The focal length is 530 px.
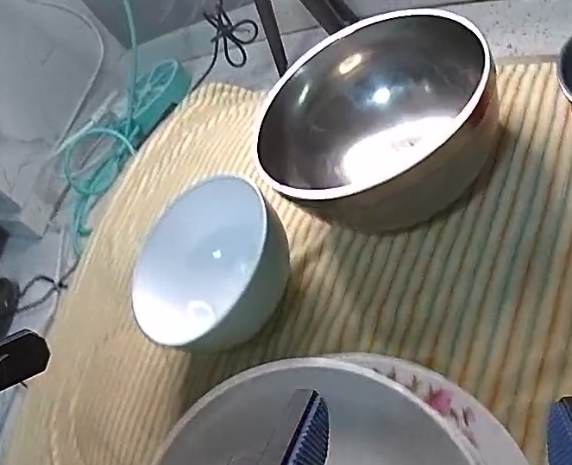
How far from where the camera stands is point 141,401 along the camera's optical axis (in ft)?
1.190

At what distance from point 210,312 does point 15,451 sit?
0.289 metres

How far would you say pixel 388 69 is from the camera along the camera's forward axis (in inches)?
12.72

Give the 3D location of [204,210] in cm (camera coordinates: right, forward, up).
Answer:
(-5.3, 34.5, 1.4)

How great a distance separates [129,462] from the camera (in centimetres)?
34.0

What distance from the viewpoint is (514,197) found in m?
0.274

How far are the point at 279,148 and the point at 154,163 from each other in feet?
0.809

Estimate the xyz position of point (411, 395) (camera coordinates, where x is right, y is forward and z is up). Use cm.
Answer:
(4.6, 19.0, -6.2)

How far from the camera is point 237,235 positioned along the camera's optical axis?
0.339 meters

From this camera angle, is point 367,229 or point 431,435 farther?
point 367,229

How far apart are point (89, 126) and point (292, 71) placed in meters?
0.387

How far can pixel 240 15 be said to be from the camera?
62.5cm

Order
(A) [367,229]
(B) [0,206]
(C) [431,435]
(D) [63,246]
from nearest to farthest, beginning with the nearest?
(C) [431,435] → (A) [367,229] → (D) [63,246] → (B) [0,206]

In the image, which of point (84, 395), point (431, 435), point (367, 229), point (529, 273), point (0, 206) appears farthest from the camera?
point (0, 206)

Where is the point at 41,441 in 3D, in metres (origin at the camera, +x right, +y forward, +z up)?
(-0.231, 0.419, -0.175)

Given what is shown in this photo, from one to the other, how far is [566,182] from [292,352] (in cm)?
18.3

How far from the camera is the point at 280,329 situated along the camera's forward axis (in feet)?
1.045

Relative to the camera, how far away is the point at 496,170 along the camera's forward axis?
291 millimetres

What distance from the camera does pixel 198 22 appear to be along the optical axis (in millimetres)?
672

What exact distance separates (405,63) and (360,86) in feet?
0.109

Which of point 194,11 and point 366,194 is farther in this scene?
point 194,11

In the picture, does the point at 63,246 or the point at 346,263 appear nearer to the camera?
the point at 346,263

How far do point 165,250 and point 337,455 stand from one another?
18.1 cm
